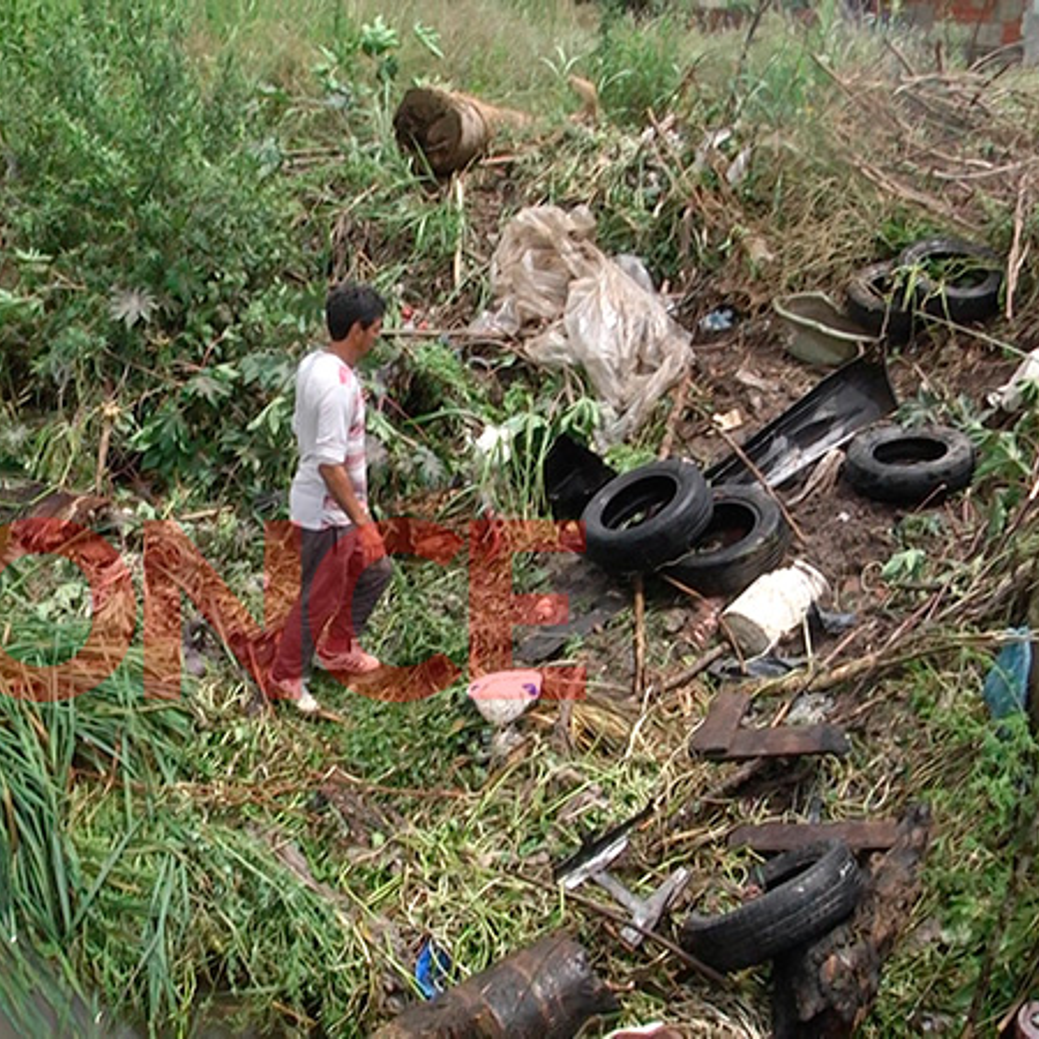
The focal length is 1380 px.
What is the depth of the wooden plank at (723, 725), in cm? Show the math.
Opposite edges: (739, 686), (703, 756)
True size ~ 25.8 cm
Size in pixels = sqrt((739 - 703)**2 + (756 - 686)**2) = 79 px
Distance = focal length * true size / size in pixels = 1380 * 25.8 / 79 = 450.7 cm
